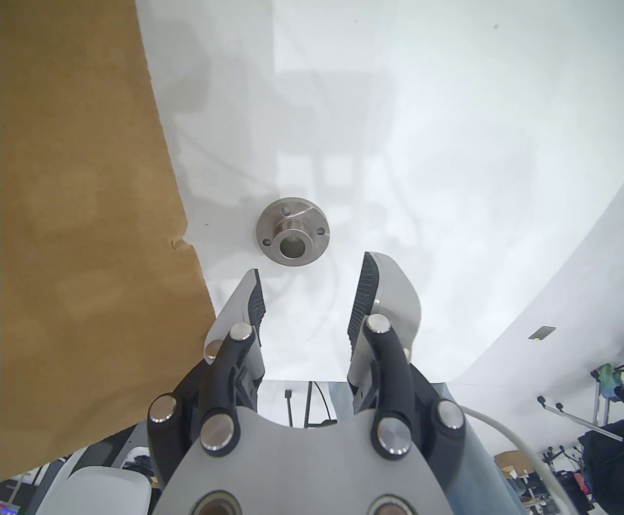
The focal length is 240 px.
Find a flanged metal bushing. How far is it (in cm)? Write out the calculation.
Pixel: (291, 229)
Edge pixels: (256, 231), (329, 231)
Size in the image = 329 − 256 = 73 px
True size ≈ 5.7 cm
Depth = focal length × true size ÷ size in the image = 240 × 5.7 ÷ 73 = 18.7 cm
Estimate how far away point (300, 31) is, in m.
0.118
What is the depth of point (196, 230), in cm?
18.1
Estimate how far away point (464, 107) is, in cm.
14.2
